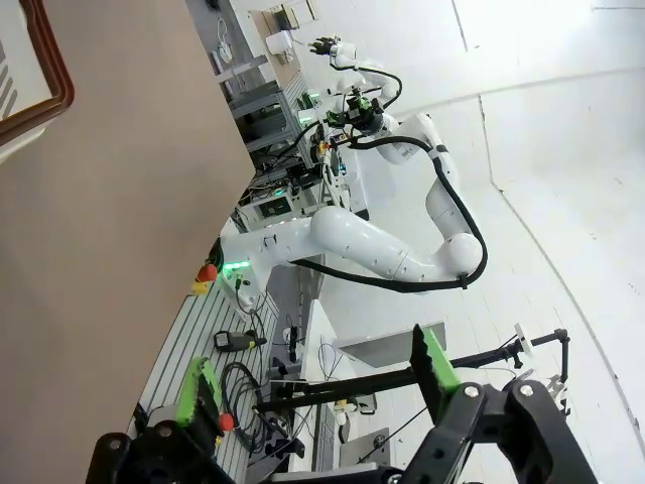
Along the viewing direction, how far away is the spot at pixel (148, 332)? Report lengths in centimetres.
48.2 centimetres
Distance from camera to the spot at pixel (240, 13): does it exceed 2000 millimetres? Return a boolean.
true
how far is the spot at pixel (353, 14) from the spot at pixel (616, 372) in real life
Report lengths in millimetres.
3795 millimetres
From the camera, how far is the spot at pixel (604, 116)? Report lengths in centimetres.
302.6 centimetres
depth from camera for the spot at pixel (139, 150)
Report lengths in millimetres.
530 millimetres
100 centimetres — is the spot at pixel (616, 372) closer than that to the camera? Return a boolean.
false
